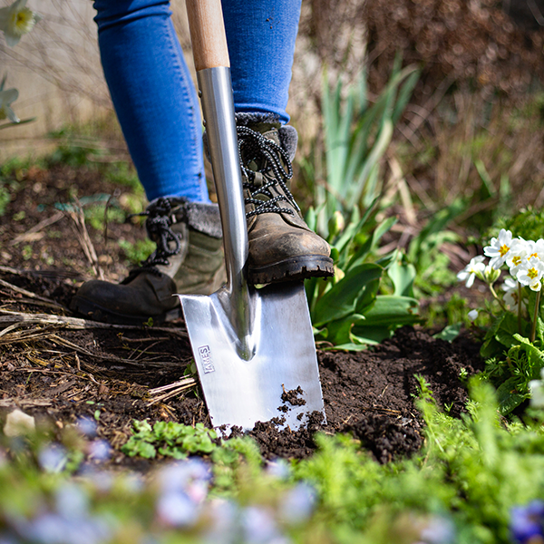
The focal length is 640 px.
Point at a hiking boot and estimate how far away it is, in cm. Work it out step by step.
Position in the image: (275, 206)
Opposite edges: (251, 113), (293, 278)
Size in pixels = sqrt((293 - 251)^2 + (278 - 113)^2) = 170 px
Physical size: about 23.9 cm
Distance from the camera = focal length * physical size / size in pixels = 640 * 23.9 / 170 = 90.0 cm
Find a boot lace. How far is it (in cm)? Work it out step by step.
Position in the image: (267, 170)
Opposite edges: (247, 127), (278, 212)
Size in pixels = sqrt((278 - 247)^2 + (212 - 127)^2) = 90 px
Physical size: about 13.0 cm
Distance from the camera = focal length * physical size / size in pixels = 640 * 13.0 / 90 = 92.4 cm
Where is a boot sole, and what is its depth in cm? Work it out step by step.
Position in the image: (118, 317)
Opposite edges: (70, 308), (180, 316)
Size in pixels = sqrt((180 - 70)^2 + (316 - 308)^2) = 110 px
Physical size: about 16.8 cm
Distance from the camera = focal length * physical size / size in pixels = 640 * 16.8 / 110 = 97.7 cm
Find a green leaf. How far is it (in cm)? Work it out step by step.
Position in the image: (344, 295)
Opposite edges: (313, 324), (377, 265)
Size in pixels = sqrt((377 - 313)^2 + (324 - 265)^2) = 87 px
Physical size: about 13.3 cm
Distance from the camera = focal length * physical size / size in pixels = 640 * 13.3 / 87 = 97.8 cm
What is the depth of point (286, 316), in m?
0.858
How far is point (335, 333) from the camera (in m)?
0.982
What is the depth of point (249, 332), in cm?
84.7
